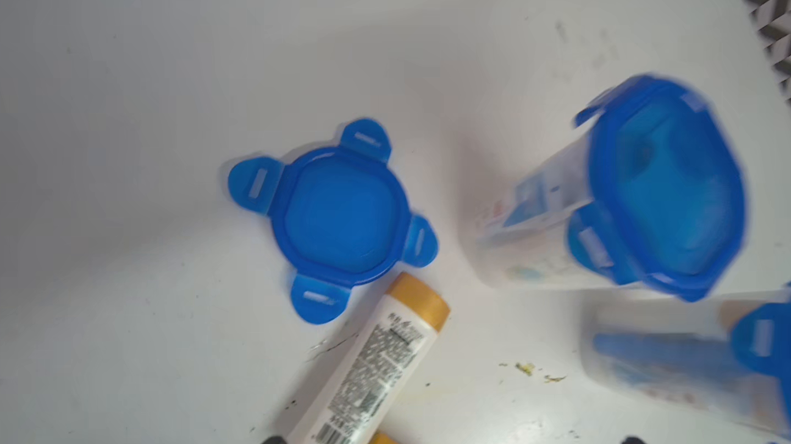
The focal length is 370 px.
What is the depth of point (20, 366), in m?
0.179
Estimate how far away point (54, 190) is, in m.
0.194
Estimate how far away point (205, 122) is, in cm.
22.6
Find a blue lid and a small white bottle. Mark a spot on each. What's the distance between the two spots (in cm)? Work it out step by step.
Blue lid: pixel (333, 203), depth ≈ 24.1 cm
Small white bottle: pixel (330, 437), depth ≈ 20.5 cm
Difference in the image plane ≈ 12.5 cm
Depth difference = 24.1 - 20.5 = 3.6 cm
Straight-line distance = √(difference in the image plane² + depth difference²) = √(12.5² + 3.6²) = 13.0 cm
